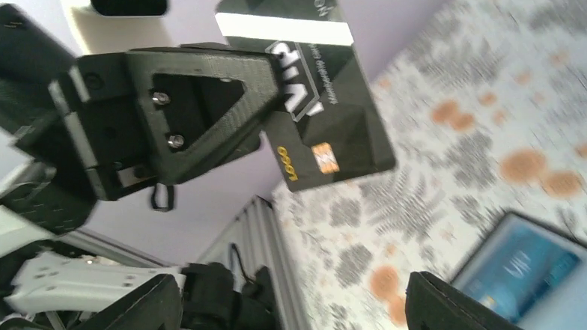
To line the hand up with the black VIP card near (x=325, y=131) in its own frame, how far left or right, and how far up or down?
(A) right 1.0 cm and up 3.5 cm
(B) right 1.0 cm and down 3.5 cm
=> A
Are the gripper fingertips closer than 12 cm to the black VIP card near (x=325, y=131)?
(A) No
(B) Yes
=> B
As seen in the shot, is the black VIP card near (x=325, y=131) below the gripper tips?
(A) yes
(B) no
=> B
